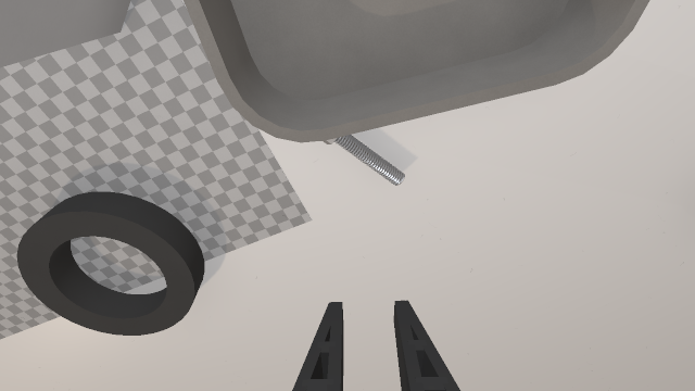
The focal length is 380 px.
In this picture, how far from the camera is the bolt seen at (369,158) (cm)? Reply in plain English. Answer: 23 cm from the camera.
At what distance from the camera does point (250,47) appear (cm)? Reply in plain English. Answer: Depth: 20 cm.
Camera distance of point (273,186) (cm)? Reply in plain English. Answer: Looks like 25 cm.
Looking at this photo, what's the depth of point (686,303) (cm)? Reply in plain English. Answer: I'd say 32 cm.
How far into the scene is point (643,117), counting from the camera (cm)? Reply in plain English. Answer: The camera is 24 cm from point (643,117).
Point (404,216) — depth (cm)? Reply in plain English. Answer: About 27 cm from the camera.
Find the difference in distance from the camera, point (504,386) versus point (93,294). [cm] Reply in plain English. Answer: About 9 cm.
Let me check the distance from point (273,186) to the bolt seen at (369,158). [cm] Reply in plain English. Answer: Looks like 7 cm.
